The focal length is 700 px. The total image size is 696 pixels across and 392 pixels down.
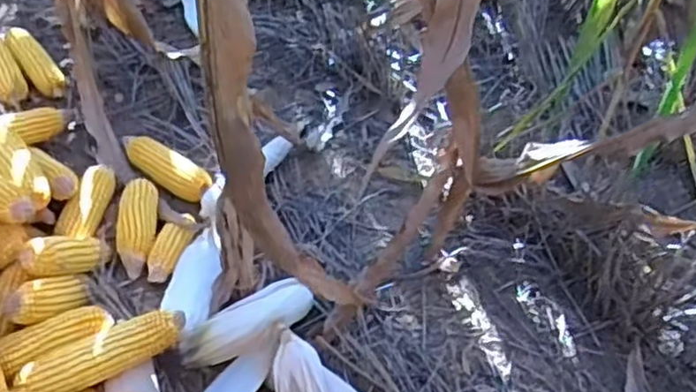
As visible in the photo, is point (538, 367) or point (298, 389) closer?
point (298, 389)

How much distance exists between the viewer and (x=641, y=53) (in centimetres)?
127.9

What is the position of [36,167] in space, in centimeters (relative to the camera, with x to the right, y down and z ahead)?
(-44.8, -4.1, 101.4)

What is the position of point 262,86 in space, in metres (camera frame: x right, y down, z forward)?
(-0.159, -0.205, 1.316)

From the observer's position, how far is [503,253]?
109.6 cm

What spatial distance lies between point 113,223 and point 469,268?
21.23 inches

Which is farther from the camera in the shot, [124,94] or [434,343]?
[124,94]

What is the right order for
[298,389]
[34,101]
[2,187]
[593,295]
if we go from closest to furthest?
[298,389] < [2,187] < [593,295] < [34,101]

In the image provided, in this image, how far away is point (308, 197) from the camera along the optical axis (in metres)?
1.101

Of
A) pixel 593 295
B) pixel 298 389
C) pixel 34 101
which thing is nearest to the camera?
pixel 298 389

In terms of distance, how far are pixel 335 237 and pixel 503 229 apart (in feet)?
0.947

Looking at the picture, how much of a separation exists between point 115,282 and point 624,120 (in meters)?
0.942

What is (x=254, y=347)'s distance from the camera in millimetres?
890

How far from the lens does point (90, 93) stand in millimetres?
1138

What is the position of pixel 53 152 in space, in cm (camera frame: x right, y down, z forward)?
(-48.1, -7.1, 114.9)

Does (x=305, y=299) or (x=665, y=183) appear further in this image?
(x=665, y=183)

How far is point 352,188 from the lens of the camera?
1167mm

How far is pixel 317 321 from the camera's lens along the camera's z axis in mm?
963

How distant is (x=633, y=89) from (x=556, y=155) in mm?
460

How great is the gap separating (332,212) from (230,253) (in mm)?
219

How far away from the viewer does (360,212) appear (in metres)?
1.120

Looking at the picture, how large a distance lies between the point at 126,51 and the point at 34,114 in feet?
0.902

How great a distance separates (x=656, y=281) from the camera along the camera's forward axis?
0.979 metres
